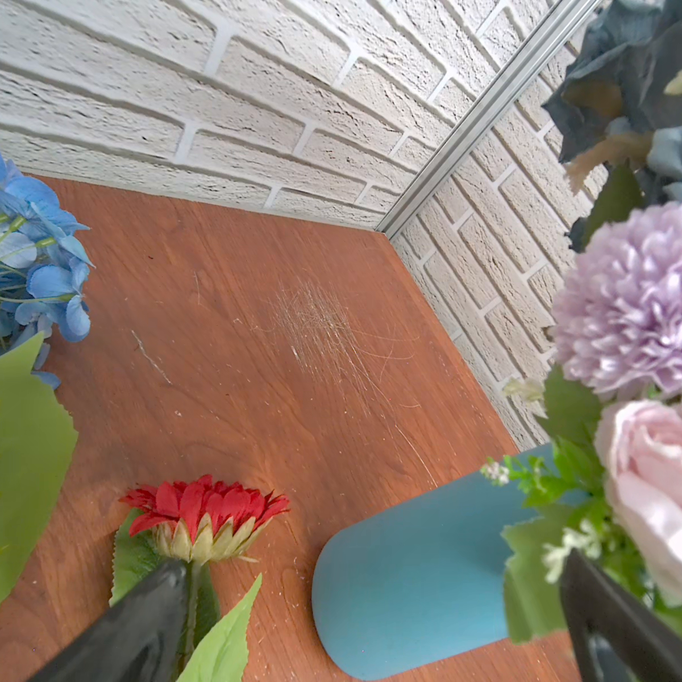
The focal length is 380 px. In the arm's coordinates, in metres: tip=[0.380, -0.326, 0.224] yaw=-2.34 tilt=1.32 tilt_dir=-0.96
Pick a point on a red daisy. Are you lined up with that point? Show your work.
Red daisy: pixel (204, 507)
Where the gripper would land if lowered straight down: below the image
Offset right in the image ≈ -0.012 m
Offset up in the image ≈ 0.067 m
Image right, in the arm's axes = (cos(yaw), sin(yaw)) = (cos(-2.34), sin(-2.34)) = (-0.696, -0.718)
Image up, in the arm's axes = (-sin(yaw), cos(yaw)) = (0.718, -0.696)
Move = offset right × image right + offset up × image up = -0.012 × (-0.696, -0.718) + 0.067 × (0.718, -0.696) = (0.056, -0.038) m
New position = tip + move = (0.380, -0.326) + (0.056, -0.038) = (0.436, -0.364) m
Distance to move = √(0.056² + (-0.038)²) = 0.068 m
Lined up (within 0.02 m)? 0.068 ≥ 0.02, so no
